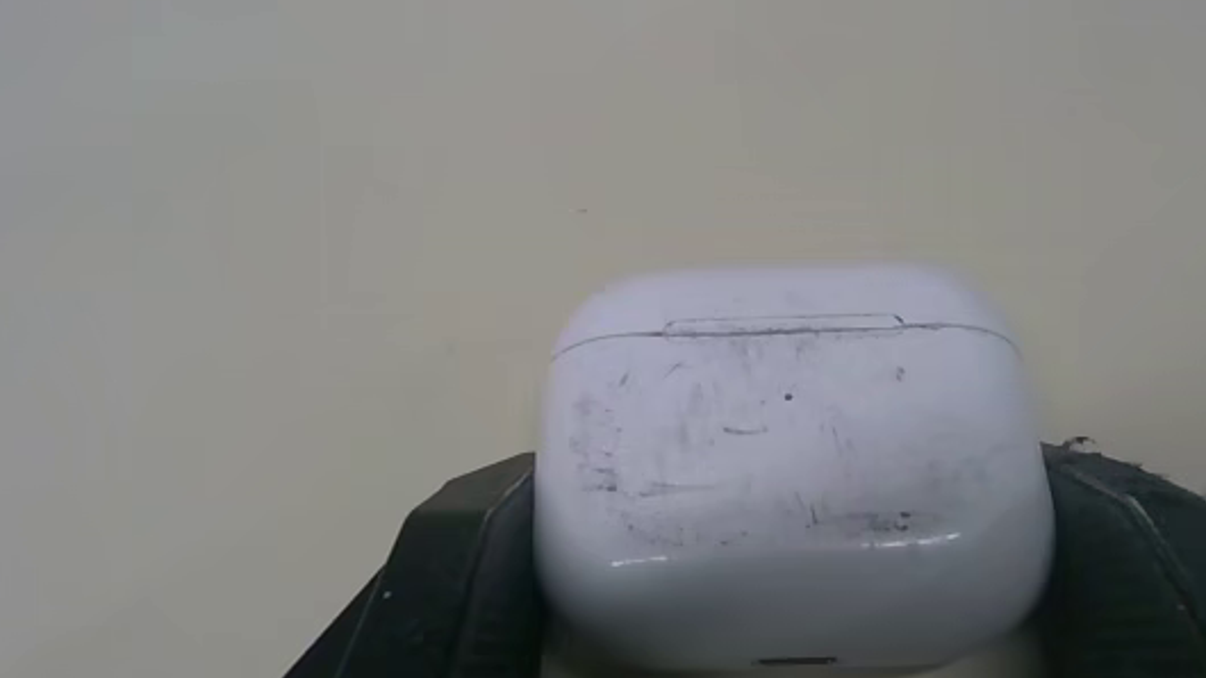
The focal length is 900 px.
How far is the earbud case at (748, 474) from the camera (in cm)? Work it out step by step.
True size ≈ 4.7 cm
Endpoints: (536, 481), (1043, 465)
Size in the image = √((1043 - 536)² + (481 - 465)²) = 507 px
Depth = focal length · true size / size in the image = 900 · 4.7 / 507 = 8.3 cm
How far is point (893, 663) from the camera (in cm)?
8.2
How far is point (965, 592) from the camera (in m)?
0.08
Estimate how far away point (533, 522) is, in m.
0.08
